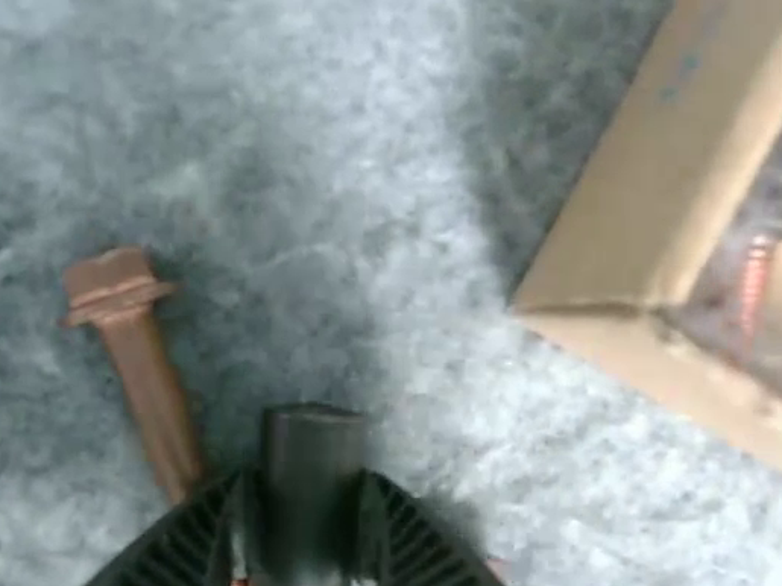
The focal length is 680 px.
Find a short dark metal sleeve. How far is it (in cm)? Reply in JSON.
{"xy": [310, 457], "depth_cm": 11.0}
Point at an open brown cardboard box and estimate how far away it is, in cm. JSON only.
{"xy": [636, 228], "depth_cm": 9.3}
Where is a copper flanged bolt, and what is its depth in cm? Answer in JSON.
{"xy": [138, 381], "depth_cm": 11.5}
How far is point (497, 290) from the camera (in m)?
0.13
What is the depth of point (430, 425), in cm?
12.6
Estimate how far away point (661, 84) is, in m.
0.11
